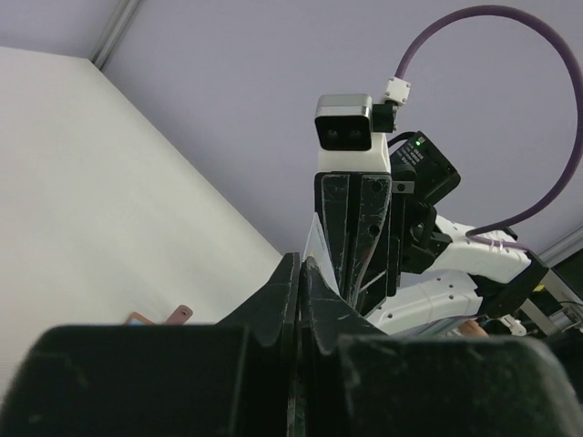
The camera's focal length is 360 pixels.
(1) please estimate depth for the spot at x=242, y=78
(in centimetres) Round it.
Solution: Around 80 cm
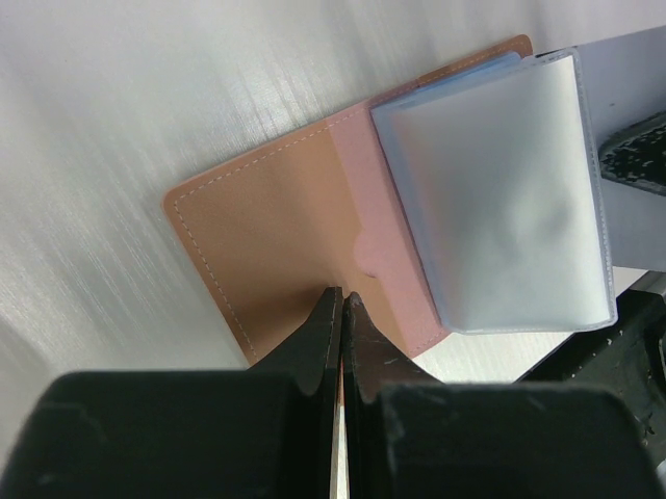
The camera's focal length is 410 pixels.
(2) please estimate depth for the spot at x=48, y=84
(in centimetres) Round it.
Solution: Around 11 cm
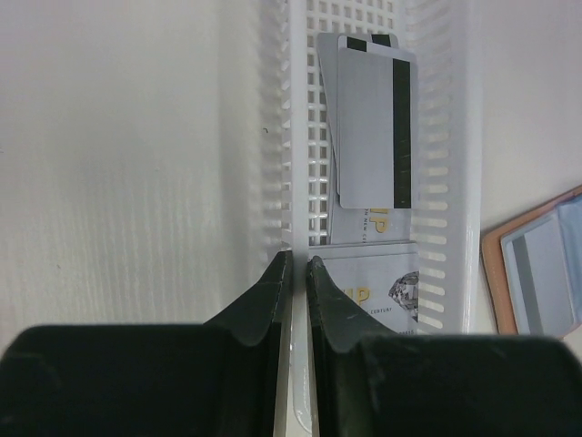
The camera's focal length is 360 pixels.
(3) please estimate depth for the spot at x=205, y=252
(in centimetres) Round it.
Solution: Around 17 cm
